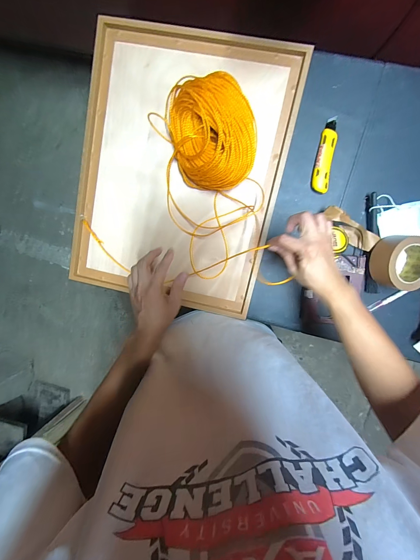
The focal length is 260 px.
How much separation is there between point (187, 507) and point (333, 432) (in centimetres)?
14.9

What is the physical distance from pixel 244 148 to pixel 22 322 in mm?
1648

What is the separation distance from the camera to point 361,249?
569 mm

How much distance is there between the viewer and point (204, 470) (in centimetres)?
23.1

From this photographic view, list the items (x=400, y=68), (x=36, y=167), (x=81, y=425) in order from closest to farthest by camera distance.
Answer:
(x=81, y=425), (x=400, y=68), (x=36, y=167)

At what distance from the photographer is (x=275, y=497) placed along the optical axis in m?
0.191

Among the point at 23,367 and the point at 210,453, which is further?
the point at 23,367

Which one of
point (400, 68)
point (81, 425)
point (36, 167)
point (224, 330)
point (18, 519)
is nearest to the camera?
point (18, 519)

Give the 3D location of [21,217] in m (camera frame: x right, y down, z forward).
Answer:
(-1.050, -0.347, 1.427)

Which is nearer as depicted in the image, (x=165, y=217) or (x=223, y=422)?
(x=223, y=422)

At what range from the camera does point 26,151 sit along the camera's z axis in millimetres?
1380

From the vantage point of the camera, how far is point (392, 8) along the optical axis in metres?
0.572

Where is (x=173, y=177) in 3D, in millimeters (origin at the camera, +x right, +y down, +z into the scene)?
(-84, -236, 591)

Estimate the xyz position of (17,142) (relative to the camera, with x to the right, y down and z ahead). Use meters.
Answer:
(-1.035, -0.738, 1.381)

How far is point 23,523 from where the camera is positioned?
0.732ft

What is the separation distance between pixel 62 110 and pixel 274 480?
1722mm

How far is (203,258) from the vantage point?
2.002 ft

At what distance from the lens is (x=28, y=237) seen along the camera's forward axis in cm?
143.9

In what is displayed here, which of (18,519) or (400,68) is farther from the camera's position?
(400,68)

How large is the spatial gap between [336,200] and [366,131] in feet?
0.486

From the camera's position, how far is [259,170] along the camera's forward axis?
22.85 inches

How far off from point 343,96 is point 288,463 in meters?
0.668

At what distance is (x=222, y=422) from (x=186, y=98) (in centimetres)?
54.2
